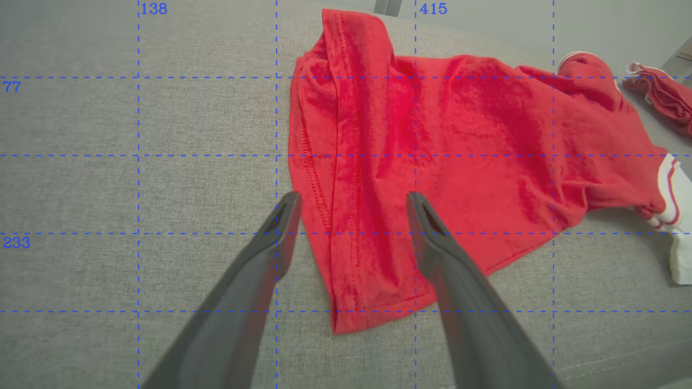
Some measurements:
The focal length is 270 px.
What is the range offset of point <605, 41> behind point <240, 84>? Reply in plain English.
Just about 551 millimetres.

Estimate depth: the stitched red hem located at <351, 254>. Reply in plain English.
It's about 148 millimetres away.

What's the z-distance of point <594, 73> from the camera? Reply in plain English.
Its depth is about 243 millimetres.

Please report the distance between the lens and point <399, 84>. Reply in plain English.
Estimated at 211 millimetres.

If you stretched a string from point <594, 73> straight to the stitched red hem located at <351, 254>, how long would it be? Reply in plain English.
That's roughly 293 millimetres.

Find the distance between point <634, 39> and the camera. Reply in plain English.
772 millimetres or so.

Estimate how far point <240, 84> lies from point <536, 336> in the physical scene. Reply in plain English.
Straight line: 265 millimetres.

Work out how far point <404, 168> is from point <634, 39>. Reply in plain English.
Somewhere around 1145 millimetres.

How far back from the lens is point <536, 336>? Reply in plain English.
It's roughly 150 millimetres from the lens.

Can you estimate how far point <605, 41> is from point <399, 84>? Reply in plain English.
About 992 millimetres, straight-line.

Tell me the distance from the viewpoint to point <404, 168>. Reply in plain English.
It's 179 millimetres away.

